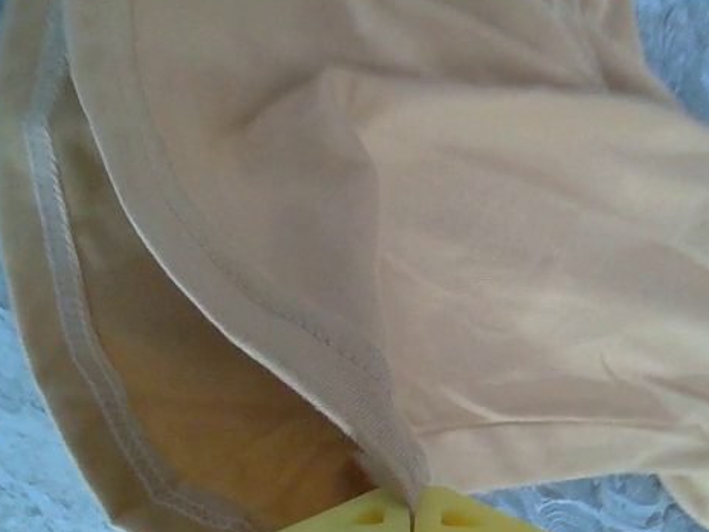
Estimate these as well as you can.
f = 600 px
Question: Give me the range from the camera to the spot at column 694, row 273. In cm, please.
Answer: approx. 23.0 cm

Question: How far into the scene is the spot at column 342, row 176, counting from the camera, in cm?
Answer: approx. 17.8 cm

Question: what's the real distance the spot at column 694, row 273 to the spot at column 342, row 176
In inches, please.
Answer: approx. 6.0 in

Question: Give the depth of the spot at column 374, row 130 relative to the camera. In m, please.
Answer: approx. 0.189 m

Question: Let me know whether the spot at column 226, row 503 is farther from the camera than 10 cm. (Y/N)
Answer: Y

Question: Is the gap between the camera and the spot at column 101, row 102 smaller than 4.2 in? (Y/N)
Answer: N

